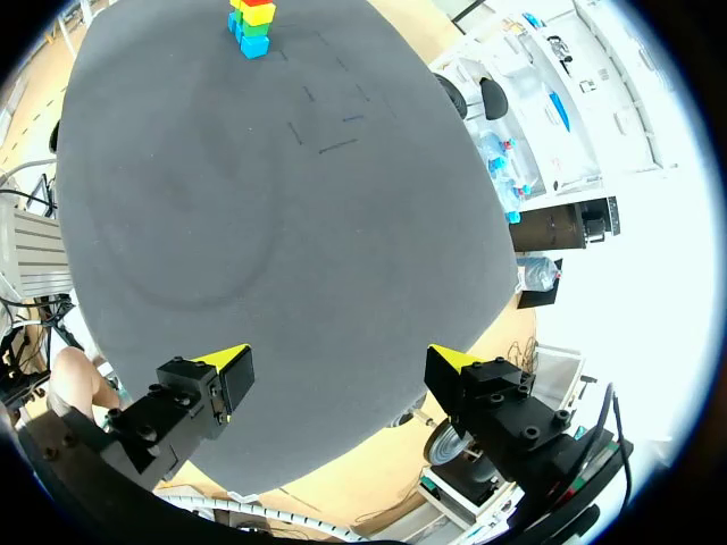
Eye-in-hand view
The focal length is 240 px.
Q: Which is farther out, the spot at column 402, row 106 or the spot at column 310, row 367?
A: The spot at column 402, row 106
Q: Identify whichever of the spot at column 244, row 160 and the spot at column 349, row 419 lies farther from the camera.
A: The spot at column 349, row 419
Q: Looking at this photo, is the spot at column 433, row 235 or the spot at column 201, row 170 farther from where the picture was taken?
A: The spot at column 433, row 235
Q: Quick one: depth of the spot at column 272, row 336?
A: 25 centimeters
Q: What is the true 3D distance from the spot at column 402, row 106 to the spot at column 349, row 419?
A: 47 centimeters
